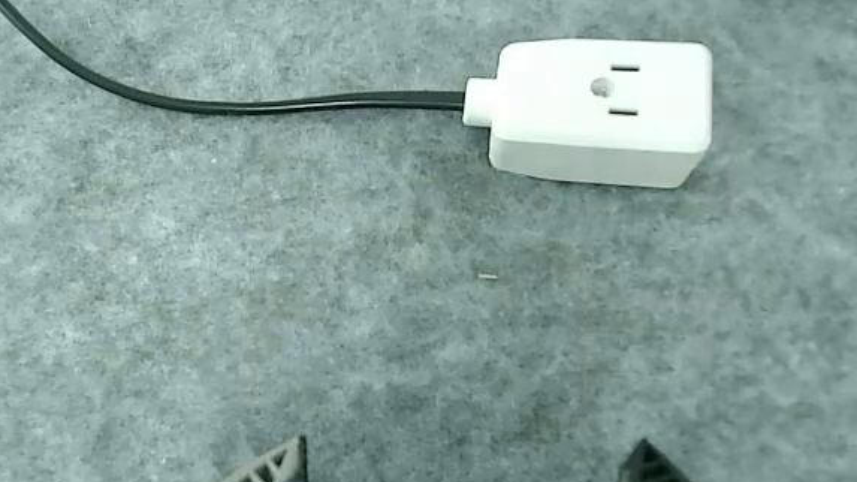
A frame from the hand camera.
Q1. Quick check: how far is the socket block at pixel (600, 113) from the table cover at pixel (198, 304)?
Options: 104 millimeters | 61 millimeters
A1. 104 millimeters

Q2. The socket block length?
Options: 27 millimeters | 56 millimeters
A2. 56 millimeters

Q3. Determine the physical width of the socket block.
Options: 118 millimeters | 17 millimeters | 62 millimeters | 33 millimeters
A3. 33 millimeters

